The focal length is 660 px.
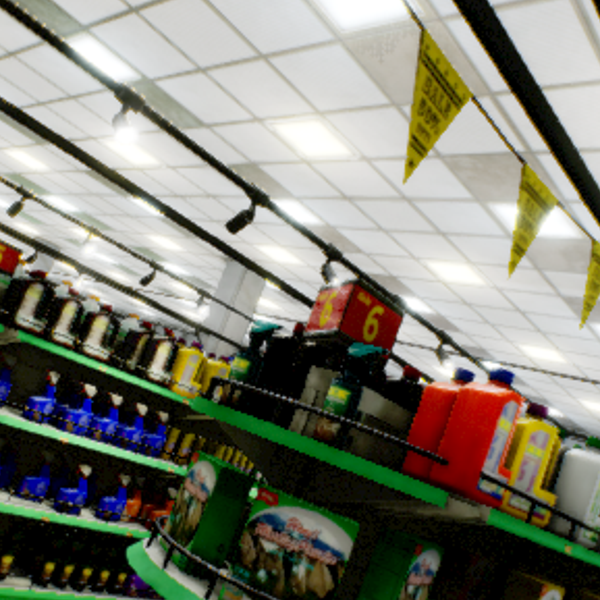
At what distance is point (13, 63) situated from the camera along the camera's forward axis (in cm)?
807

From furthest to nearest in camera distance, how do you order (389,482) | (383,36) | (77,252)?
(77,252) → (383,36) → (389,482)

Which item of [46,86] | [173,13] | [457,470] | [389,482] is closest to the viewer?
[389,482]

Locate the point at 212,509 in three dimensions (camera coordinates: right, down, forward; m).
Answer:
(-0.31, 0.73, 2.25)

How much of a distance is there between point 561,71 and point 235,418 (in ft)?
13.2

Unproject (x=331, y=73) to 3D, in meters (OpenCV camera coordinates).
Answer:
(0.23, -1.95, 6.01)

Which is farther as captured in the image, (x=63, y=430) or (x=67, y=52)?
(x=63, y=430)

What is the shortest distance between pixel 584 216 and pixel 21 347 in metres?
5.47

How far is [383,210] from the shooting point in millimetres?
8575

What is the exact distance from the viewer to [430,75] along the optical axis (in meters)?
1.43

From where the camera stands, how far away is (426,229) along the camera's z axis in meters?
8.68

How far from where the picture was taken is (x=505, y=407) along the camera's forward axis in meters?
2.36

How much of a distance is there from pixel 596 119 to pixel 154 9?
12.3ft

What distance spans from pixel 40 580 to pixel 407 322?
9968 mm

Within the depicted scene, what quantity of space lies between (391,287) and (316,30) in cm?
671

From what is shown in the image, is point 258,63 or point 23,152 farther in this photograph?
point 23,152

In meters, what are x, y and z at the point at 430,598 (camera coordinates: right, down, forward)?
(0.58, 1.37, 3.03)

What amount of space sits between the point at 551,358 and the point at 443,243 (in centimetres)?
476

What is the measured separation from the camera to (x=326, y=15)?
5262 mm

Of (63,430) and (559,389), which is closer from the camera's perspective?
(63,430)

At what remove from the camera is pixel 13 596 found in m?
4.58

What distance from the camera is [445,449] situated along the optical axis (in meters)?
2.35

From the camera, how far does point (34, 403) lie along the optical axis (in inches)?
183
